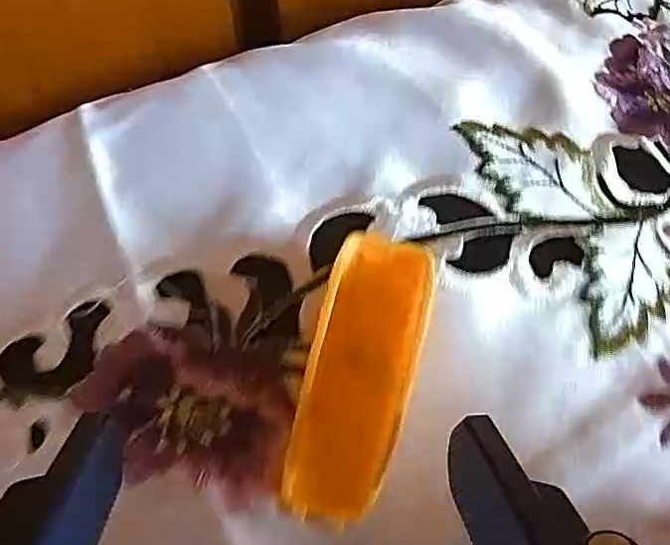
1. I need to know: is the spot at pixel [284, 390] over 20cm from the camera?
No
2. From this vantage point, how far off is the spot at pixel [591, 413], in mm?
153
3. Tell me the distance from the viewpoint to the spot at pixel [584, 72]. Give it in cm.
21.7
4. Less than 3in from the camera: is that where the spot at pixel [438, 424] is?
No
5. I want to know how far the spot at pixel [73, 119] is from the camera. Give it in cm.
21.1
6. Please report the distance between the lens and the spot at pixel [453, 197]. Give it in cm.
18.8
